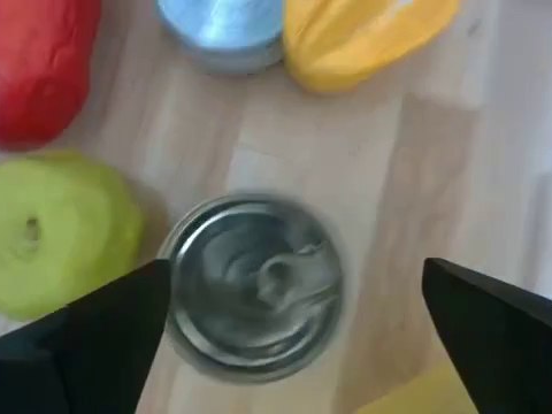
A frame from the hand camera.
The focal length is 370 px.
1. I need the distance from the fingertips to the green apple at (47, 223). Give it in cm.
9.7 cm
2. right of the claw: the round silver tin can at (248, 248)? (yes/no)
No
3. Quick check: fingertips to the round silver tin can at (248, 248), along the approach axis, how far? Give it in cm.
5.1 cm
